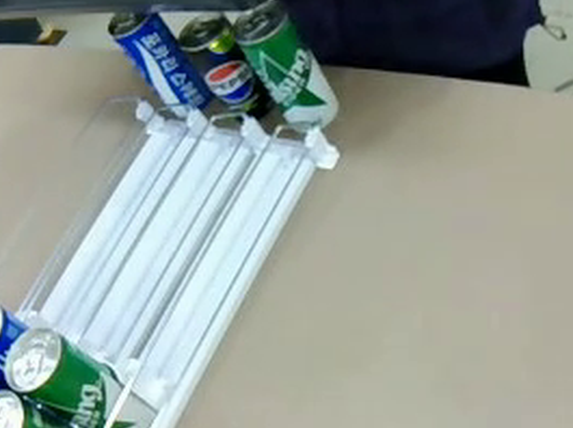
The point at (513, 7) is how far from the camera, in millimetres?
Estimated at 817 millimetres.
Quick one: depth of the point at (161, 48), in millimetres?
I'd estimate 766 millimetres.
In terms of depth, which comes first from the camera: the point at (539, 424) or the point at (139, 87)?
The point at (539, 424), I think.
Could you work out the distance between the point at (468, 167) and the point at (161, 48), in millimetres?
Around 328 millimetres, point to point.
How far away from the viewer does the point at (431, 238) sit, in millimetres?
I'd say 624 millimetres.
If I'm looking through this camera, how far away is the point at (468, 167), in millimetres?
I'd say 647 millimetres.
